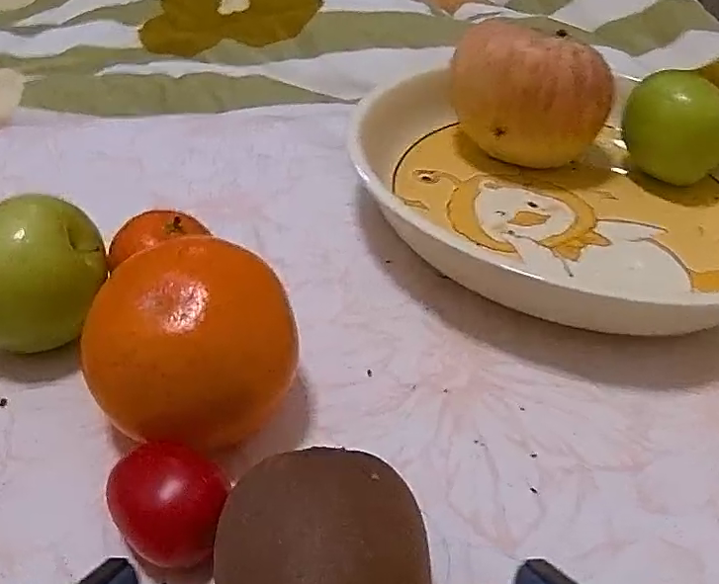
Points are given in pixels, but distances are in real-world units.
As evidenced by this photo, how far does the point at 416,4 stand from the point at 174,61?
312 mm

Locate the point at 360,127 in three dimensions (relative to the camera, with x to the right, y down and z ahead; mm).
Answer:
(1, -67, 294)

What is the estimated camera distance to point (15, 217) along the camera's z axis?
0.223 m

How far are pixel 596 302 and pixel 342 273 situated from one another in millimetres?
96

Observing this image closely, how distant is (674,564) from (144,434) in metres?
0.149

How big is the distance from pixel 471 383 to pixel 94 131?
0.251m

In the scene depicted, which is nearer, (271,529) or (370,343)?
(271,529)

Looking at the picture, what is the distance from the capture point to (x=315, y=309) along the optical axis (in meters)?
0.256

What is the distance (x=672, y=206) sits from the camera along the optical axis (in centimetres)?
30.8

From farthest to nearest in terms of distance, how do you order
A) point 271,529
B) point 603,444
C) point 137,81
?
1. point 137,81
2. point 603,444
3. point 271,529

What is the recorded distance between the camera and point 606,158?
33.9 centimetres

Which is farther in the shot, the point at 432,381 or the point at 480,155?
the point at 480,155

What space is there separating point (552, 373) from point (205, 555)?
0.125 meters

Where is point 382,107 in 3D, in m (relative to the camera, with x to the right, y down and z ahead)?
(0.010, -0.082, 0.318)

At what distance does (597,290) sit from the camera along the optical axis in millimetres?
213

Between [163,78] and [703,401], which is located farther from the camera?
[163,78]

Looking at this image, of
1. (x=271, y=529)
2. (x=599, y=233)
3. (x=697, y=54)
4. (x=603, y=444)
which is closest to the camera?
(x=271, y=529)

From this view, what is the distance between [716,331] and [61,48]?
934 millimetres

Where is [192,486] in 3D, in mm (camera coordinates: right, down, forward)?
(-41, 47, 172)

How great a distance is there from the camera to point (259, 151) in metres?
0.345

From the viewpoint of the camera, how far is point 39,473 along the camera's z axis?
19.9cm

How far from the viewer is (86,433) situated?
212 millimetres

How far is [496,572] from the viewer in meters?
0.178
